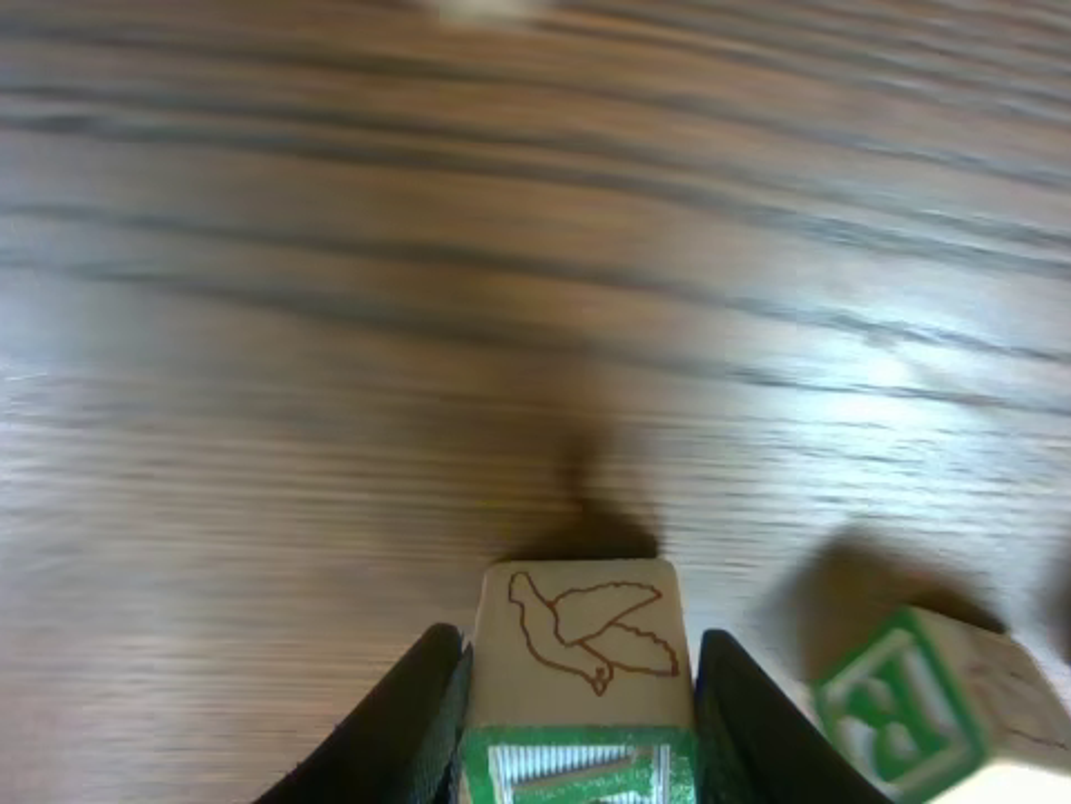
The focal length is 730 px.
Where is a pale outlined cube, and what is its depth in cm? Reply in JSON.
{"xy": [947, 722], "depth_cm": 11.2}
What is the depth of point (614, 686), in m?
0.09
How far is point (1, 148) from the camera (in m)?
0.07
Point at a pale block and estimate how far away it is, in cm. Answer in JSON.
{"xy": [579, 738], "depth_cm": 8.2}
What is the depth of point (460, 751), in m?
0.08
